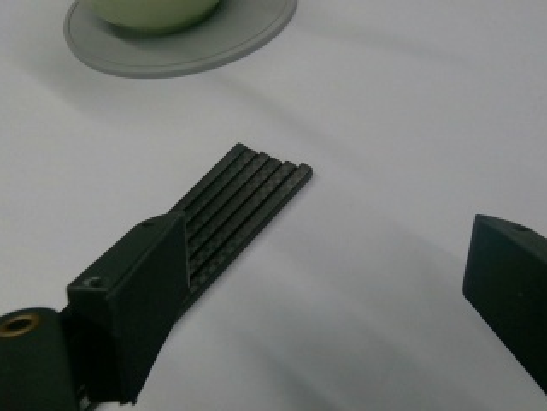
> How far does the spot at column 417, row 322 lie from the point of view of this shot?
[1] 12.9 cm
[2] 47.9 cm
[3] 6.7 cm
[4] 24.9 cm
[1]
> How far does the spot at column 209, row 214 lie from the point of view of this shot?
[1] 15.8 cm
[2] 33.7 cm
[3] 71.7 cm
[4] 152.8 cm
[1]
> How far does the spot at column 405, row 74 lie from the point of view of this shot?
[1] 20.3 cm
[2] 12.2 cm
[1]
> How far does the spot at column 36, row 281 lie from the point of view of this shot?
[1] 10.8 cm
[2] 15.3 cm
[2]
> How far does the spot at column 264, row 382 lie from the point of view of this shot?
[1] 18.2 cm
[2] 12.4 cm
[2]
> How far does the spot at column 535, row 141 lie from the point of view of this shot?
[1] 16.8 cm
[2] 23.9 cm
[1]
